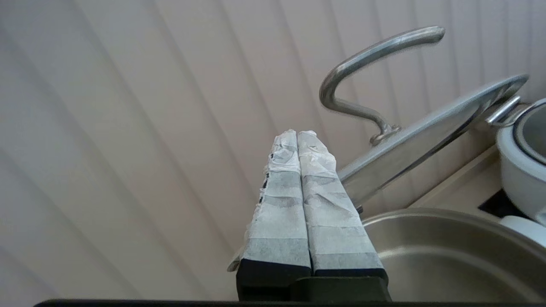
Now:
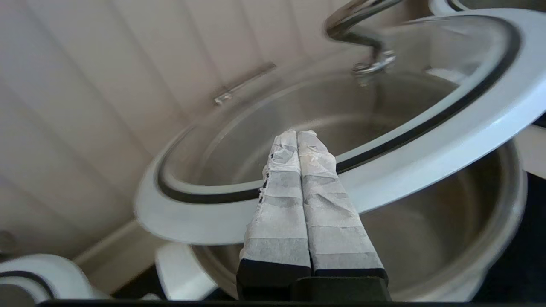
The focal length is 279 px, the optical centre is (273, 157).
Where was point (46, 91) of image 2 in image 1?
[182, 232]
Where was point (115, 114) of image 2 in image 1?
[224, 243]
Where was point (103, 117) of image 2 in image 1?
[215, 247]
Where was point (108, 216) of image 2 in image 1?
out of view
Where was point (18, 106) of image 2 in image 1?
[161, 245]
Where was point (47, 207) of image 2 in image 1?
out of view
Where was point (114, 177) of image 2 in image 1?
[215, 294]
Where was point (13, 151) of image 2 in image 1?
[151, 278]
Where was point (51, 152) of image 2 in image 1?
[175, 277]
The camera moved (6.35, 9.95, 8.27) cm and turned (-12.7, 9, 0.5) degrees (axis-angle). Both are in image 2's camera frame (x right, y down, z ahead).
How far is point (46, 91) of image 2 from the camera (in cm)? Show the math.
In image 1: (182, 232)
Lens distortion: small
With the camera's turn undone = (182, 232) rotated by (12.7, -9, -0.5) degrees = (135, 172)
Shift in x = 135 - 46 = 89 px
Pixels from centre = 135 - 273 = -138 px
Depth = (focal length × move right - pixels from centre × move ahead) / shift = (279 × 6.35 - (-138) × 8.27) / 89 = (1771.65 - (-1141.26)) / 89 = 2912.91 / 89 = 32.7 cm
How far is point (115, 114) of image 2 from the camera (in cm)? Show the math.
In image 1: (224, 243)
Lens distortion: small
With the camera's turn undone = (224, 243) rotated by (12.7, -9, -0.5) degrees = (181, 181)
Shift in y = 181 - 114 = 67 px
Pixels from centre = 181 - 157 = 24 px
Depth = (focal length × move down - pixels from centre × move ahead) / shift = (279 × 9.95 - 24 × 8.27) / 67 = (2776.05 - 198.48) / 67 = 2577.57 / 67 = 38.5 cm
